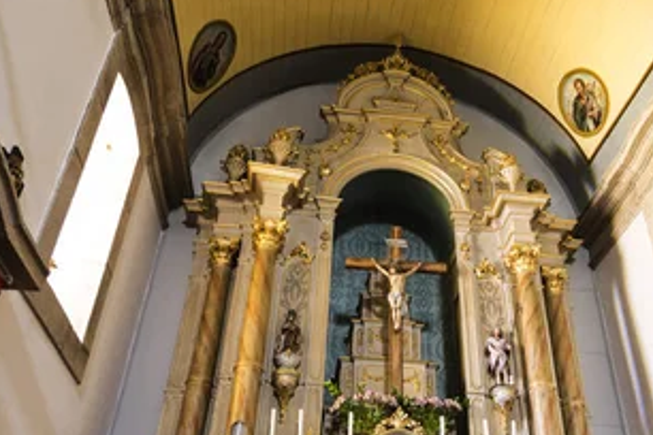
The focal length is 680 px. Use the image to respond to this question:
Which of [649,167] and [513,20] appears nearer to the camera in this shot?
[649,167]

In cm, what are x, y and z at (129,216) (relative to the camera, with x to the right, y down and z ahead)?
(-172, 0, 631)

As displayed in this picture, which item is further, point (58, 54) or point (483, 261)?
point (483, 261)

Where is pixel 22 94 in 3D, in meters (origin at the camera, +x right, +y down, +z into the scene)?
(-1.60, -0.64, 3.89)

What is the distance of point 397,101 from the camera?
8562 millimetres

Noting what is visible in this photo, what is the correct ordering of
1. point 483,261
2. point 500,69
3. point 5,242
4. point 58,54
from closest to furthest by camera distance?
point 5,242
point 58,54
point 483,261
point 500,69

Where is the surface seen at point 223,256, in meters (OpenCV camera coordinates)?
(-1.03, 0.41, 7.11)

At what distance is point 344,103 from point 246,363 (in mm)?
3759

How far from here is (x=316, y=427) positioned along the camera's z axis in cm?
614

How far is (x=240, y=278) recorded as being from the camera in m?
6.95

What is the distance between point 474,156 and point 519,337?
297 centimetres

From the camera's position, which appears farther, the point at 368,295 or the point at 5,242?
the point at 368,295

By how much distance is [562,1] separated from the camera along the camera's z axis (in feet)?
24.1

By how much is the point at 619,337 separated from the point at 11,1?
6.34 m

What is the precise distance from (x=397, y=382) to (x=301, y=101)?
428cm

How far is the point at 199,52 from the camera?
7417 mm

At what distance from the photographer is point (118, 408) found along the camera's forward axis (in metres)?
6.49

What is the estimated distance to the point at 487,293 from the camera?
283 inches

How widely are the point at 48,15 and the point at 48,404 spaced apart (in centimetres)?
246

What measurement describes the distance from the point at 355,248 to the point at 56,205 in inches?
175

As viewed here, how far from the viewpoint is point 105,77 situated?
519cm

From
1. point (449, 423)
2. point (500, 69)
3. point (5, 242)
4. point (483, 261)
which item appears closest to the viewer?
point (5, 242)

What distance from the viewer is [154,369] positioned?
6.78 meters
